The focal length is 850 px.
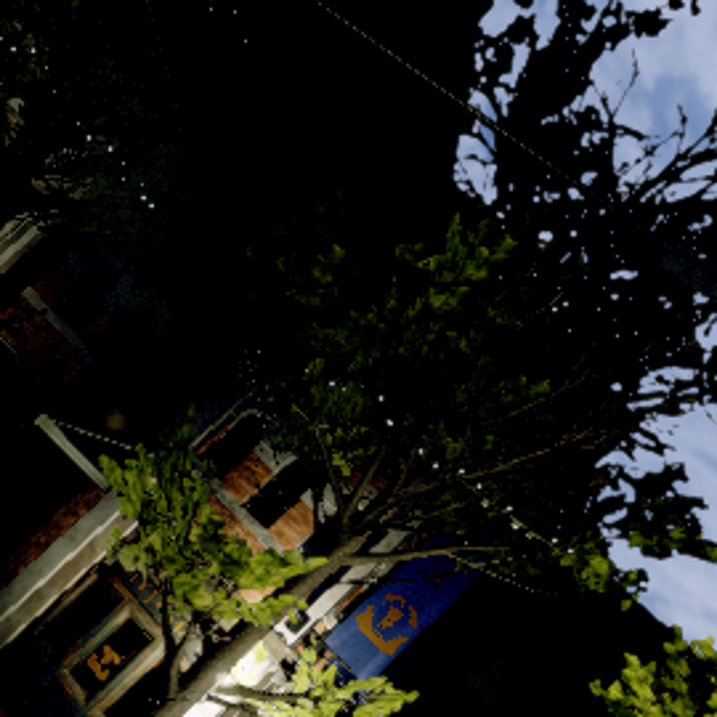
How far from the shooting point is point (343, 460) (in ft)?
30.0

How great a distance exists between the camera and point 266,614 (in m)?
7.03

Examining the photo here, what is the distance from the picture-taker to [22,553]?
1123 centimetres

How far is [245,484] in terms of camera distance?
11.7m
